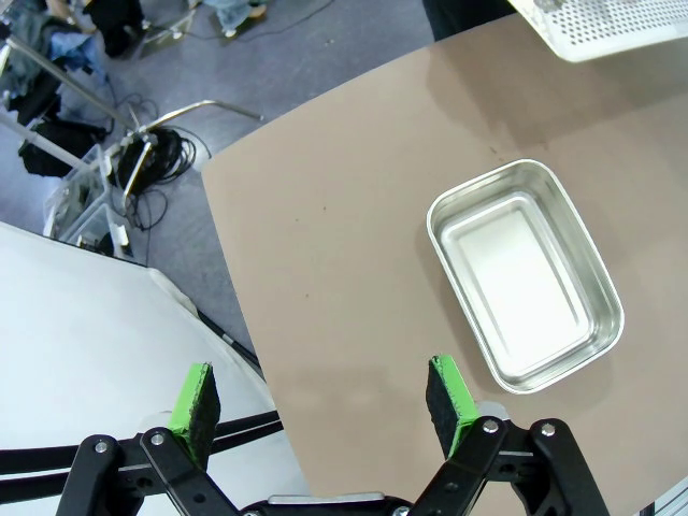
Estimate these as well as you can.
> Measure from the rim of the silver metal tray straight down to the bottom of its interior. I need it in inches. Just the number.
1.9
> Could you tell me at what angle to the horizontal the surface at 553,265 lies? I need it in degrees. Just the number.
2
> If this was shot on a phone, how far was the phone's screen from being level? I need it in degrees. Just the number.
20
